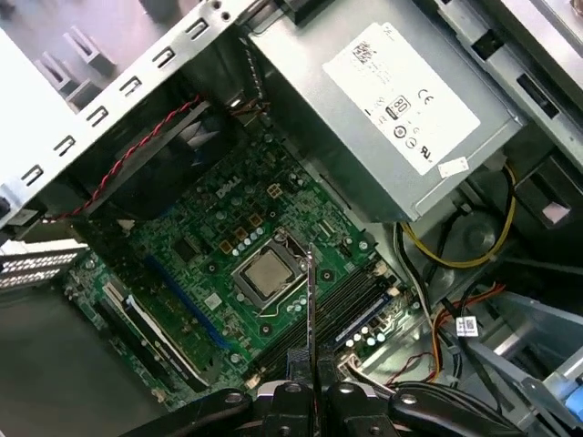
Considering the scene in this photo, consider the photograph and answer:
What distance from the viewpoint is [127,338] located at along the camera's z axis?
0.331 metres

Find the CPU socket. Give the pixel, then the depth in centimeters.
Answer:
[266,274], 32.7 centimeters

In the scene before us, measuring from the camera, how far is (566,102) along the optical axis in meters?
0.178

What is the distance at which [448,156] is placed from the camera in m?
0.189

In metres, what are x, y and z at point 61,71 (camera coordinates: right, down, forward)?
(-0.208, -0.137, 0.325)

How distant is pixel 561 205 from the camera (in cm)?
19.0

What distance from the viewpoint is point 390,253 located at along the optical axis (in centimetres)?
33.8

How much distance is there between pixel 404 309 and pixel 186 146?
23.7 cm

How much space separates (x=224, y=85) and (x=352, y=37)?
0.110 metres

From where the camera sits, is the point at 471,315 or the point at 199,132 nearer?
the point at 199,132

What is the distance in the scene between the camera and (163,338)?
262 millimetres

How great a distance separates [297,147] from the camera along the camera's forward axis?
328mm

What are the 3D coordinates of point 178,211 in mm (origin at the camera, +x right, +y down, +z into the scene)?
(-103, -10, 334)

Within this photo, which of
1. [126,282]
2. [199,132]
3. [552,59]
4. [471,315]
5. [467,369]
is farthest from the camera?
[471,315]

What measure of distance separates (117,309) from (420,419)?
305 millimetres

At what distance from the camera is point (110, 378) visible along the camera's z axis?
309 millimetres

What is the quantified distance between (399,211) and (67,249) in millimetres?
269

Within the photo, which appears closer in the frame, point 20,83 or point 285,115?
point 285,115
